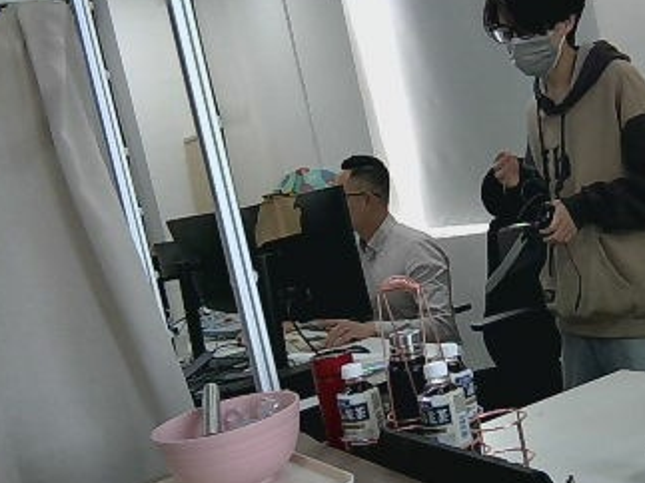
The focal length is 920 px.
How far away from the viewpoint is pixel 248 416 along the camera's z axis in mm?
1311

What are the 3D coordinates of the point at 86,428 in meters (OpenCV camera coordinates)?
(-0.475, 0.381, 1.921)

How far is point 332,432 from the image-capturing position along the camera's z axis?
4.496 feet

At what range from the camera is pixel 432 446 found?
3.500 feet

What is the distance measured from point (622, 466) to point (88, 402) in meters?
1.125

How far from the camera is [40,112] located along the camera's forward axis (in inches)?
76.44

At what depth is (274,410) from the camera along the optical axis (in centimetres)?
129.7

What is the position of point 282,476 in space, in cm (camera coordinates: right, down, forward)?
(-5.3, 31.5, 123.6)

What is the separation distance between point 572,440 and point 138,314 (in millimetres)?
942

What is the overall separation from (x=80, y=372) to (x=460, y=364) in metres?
0.951

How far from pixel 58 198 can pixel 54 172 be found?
0.053m

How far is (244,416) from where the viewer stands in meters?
1.314

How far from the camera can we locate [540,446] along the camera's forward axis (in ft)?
4.650

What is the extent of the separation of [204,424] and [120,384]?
0.763 metres

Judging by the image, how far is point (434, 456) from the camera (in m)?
1.065

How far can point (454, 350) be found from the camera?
1.293 meters

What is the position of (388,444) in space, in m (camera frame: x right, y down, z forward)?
(0.084, 0.261, 1.174)
